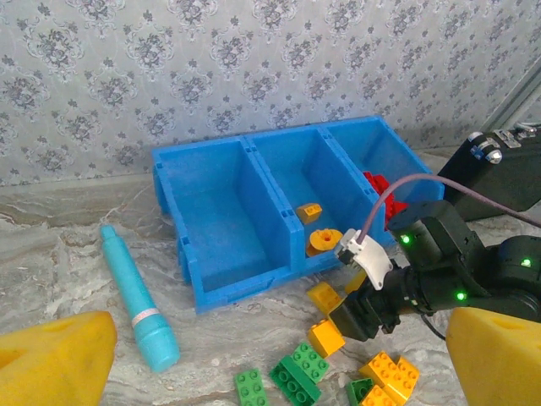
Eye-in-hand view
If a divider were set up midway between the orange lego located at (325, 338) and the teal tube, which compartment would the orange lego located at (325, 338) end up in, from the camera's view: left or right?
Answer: right
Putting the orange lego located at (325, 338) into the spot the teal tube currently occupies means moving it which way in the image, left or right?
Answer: left
